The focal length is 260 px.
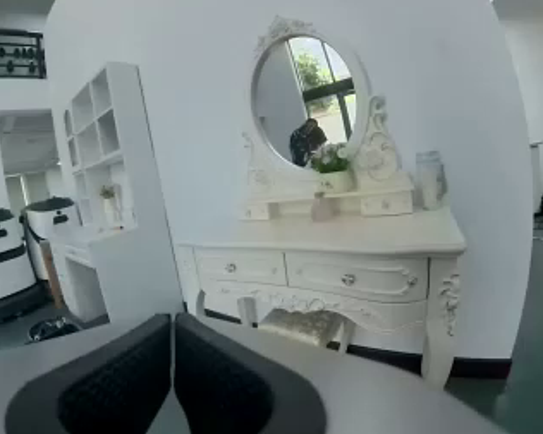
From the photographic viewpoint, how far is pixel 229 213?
139.4 cm

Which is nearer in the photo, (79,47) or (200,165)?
(200,165)

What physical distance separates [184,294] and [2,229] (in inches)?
71.57

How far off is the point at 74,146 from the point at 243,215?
167.3 cm

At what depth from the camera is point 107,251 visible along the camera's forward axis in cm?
127.2

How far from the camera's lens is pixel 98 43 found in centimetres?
160.5

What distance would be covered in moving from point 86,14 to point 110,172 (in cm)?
168.2

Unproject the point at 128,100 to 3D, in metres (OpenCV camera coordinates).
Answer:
(-0.893, -0.775, 1.401)

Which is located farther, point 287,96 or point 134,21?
point 134,21

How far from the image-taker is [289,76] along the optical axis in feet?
3.470

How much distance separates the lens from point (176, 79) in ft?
4.357

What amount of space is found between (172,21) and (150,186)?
41.94 inches

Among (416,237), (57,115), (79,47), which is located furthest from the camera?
(57,115)

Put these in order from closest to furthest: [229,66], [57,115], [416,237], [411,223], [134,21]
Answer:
[416,237]
[411,223]
[229,66]
[134,21]
[57,115]

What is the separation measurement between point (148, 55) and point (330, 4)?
46.59 inches

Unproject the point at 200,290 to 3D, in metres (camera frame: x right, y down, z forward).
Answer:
(-0.289, 0.321, 1.066)

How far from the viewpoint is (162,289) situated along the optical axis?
1.632 metres

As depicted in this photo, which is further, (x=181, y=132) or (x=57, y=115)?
(x=57, y=115)

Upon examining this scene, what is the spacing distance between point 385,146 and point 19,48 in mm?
4615

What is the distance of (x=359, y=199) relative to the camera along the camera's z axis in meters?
0.956

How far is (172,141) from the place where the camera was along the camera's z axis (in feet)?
4.822

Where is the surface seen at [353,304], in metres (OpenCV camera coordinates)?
(0.235, 0.242, 0.749)

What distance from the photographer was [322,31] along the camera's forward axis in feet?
2.998
